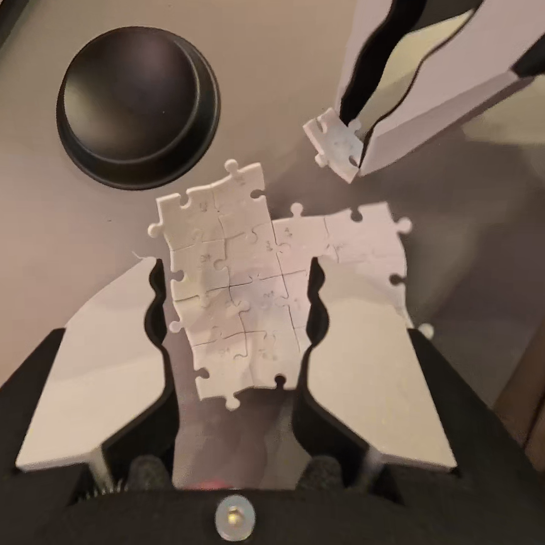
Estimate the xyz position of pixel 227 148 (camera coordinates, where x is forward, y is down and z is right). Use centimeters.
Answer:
(18.2, -6.7, -2.6)

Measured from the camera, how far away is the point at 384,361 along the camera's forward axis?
82 millimetres

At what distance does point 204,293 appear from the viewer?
0.520 ft

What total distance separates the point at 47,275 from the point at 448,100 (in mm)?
194

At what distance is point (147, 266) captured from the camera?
0.368ft

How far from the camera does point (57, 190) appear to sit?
0.576 feet

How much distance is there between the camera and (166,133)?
16.9 centimetres

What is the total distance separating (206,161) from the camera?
181mm

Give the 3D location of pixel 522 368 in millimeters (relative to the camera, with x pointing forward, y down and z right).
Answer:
(188, 51, 128)

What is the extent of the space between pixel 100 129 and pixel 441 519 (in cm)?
19.8

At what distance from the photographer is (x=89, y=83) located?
169 millimetres

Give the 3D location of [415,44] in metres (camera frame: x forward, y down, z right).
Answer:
(0.191, -0.120, 0.073)

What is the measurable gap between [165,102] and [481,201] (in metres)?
0.17

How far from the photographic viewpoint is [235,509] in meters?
0.05

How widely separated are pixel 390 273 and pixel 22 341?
0.20 metres

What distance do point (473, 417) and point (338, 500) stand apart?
1.43 inches

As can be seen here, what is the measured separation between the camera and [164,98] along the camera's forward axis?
0.17 meters
